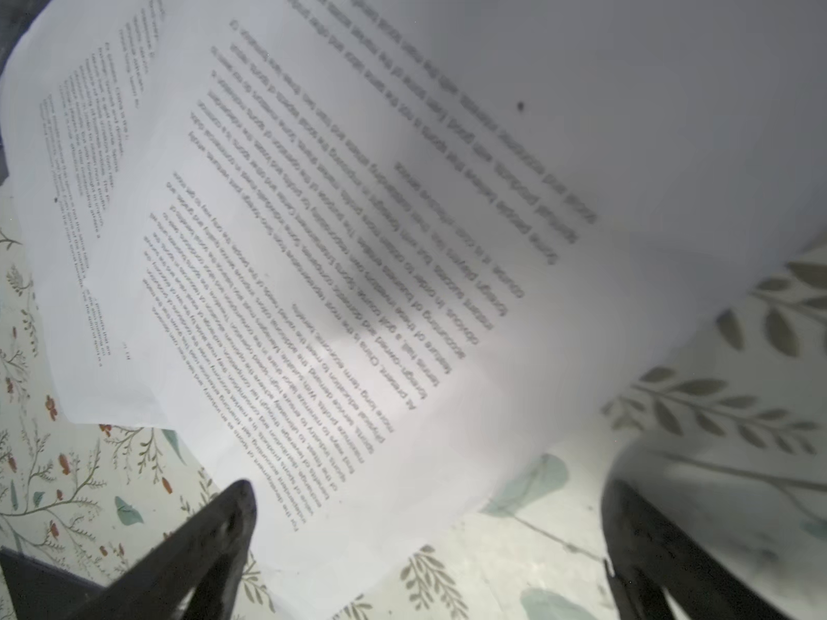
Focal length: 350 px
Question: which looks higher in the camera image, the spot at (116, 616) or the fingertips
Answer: the fingertips

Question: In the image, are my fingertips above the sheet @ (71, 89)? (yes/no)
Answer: no

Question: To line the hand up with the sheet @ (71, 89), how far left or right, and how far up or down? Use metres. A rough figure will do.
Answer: 0.18 m left and 0.10 m up

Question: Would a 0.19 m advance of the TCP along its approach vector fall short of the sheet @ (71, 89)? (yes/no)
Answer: no

